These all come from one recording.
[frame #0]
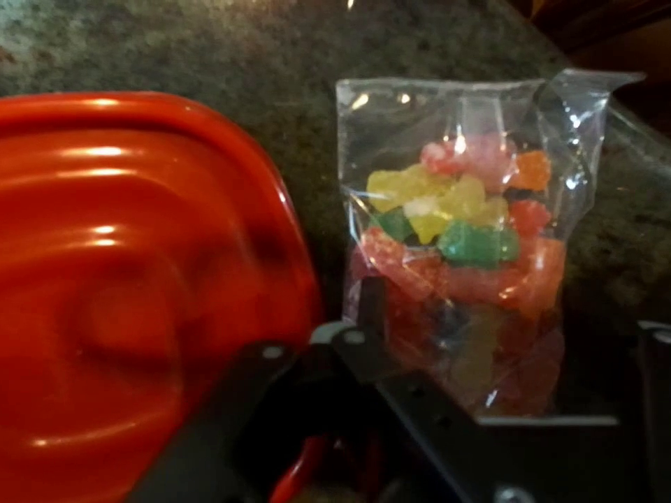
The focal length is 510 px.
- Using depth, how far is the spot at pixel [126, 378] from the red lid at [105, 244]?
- I get 4.6 cm.
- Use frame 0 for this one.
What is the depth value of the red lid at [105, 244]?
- Depth: 16.9 cm.
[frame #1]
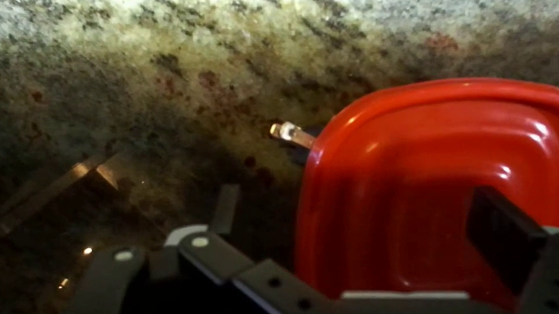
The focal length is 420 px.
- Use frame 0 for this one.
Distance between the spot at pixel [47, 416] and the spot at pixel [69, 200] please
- The distance is about 7.2 cm.
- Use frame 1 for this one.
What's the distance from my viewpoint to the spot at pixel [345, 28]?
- Around 20.1 cm.
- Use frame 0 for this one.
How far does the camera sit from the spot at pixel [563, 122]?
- Somewhere near 15.9 cm.
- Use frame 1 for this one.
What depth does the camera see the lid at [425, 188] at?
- I'd estimate 20.8 cm.
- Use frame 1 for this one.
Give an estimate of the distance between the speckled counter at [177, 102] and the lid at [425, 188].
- Best guess: 12.9 cm.
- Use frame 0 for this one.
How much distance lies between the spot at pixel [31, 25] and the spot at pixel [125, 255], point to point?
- About 7.5 cm, straight-line.
